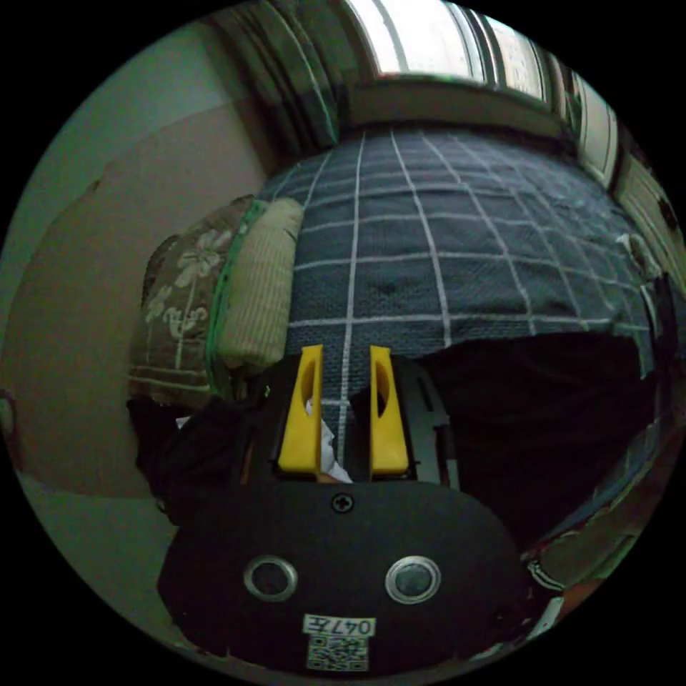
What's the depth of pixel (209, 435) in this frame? 0.213 m
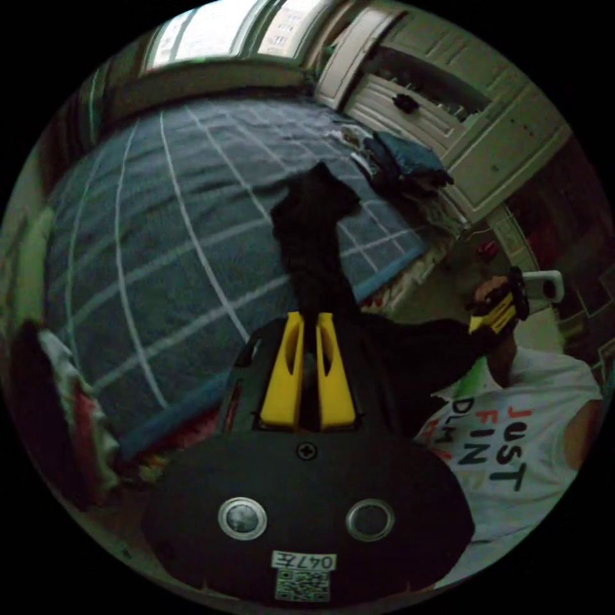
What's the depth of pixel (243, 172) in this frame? 0.466 m
